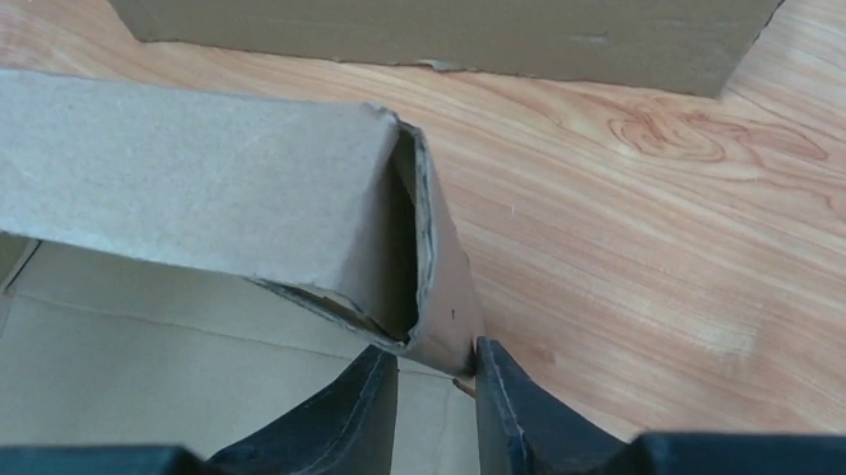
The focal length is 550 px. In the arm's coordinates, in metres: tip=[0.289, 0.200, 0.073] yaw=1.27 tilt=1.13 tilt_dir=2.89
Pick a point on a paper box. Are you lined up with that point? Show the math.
Paper box: pixel (209, 234)
Spot straight below the gripper: (413, 355)
Offset right in the image ≈ -0.018 m
Offset up in the image ≈ 0.007 m
Image right, in the arm's axes = (cos(yaw), sin(yaw)) = (cos(1.27), sin(1.27)) = (0.296, 0.955)
Image up, in the arm's axes = (-sin(yaw), cos(yaw)) = (-0.955, 0.296)
Move = offset right × image right + offset up × image up = -0.018 × (0.296, 0.955) + 0.007 × (-0.955, 0.296) = (-0.012, -0.015) m
New position = tip + move = (0.289, 0.200) + (-0.012, -0.015) = (0.277, 0.185) m
Distance to move = √((-0.012)² + (-0.015)²) = 0.019 m
Lined up (within 0.02 m)? 0.019 < 0.02, so yes
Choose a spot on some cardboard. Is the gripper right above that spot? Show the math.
Cardboard: pixel (645, 37)
Spot straight below the gripper: (413, 355)
Offset right in the image ≈ 0.080 m
Offset up in the image ≈ 0.118 m
Image right, in the arm's axes = (cos(yaw), sin(yaw)) = (cos(1.27), sin(1.27)) = (0.296, 0.955)
Image up, in the arm's axes = (-sin(yaw), cos(yaw)) = (-0.955, 0.296)
Move = offset right × image right + offset up × image up = 0.080 × (0.296, 0.955) + 0.118 × (-0.955, 0.296) = (-0.089, 0.111) m
New position = tip + move = (0.289, 0.200) + (-0.089, 0.111) = (0.200, 0.311) m
Distance to move = √((-0.089)² + 0.111²) = 0.142 m
Lined up (within 0.02 m)? 0.142 ≥ 0.02, so no
